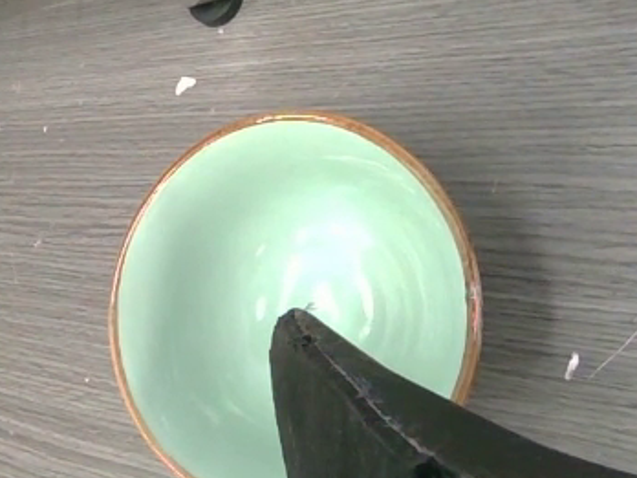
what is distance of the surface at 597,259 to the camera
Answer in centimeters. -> 26.4
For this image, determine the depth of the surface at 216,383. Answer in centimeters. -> 26.9
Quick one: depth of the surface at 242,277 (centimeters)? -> 28.1
